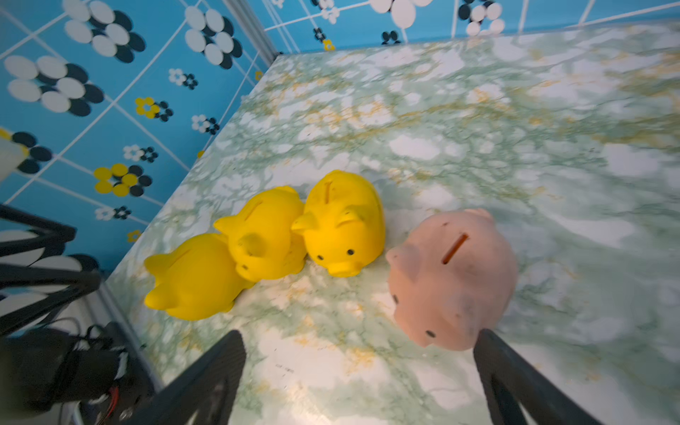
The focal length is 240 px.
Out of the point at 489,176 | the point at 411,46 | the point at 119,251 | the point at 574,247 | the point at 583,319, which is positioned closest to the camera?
the point at 583,319

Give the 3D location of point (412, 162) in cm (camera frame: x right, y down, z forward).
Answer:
(9.0, -6.4, 36.0)

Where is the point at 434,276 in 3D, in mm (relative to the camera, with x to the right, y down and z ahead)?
(62, 48, 180)

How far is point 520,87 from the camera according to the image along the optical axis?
0.354m

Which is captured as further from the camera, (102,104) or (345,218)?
(102,104)

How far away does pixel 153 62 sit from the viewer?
22.17 inches

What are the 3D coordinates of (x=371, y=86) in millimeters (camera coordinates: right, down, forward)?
(37, -231, 484)

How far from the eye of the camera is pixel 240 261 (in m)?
0.293

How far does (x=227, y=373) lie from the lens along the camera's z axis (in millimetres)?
87

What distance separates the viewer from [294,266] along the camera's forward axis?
0.325 m

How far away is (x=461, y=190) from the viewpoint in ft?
1.024

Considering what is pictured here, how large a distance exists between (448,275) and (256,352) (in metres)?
0.270

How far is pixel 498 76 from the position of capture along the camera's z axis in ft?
1.240

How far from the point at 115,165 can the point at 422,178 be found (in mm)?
689

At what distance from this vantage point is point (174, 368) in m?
0.343

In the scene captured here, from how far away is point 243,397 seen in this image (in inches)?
11.38

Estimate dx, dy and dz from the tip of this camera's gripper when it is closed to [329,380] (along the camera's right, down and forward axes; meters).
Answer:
(-0.027, 0.129, 0.169)

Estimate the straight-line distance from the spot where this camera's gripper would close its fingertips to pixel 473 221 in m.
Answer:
0.149

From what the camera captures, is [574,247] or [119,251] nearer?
[574,247]

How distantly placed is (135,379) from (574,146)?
2.192 ft

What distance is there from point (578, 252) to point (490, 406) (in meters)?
0.238

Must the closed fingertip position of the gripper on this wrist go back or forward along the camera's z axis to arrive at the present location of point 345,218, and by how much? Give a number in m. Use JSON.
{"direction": "forward", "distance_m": 0.137}

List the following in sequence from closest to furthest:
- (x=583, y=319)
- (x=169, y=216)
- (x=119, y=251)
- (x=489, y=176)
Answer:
(x=583, y=319) → (x=489, y=176) → (x=169, y=216) → (x=119, y=251)

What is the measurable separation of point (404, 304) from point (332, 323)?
0.452 ft

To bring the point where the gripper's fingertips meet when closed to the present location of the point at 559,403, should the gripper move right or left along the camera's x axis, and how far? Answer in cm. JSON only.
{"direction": "right", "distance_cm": 5.0}

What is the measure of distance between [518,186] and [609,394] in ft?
0.632

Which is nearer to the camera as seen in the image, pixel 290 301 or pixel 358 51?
pixel 290 301
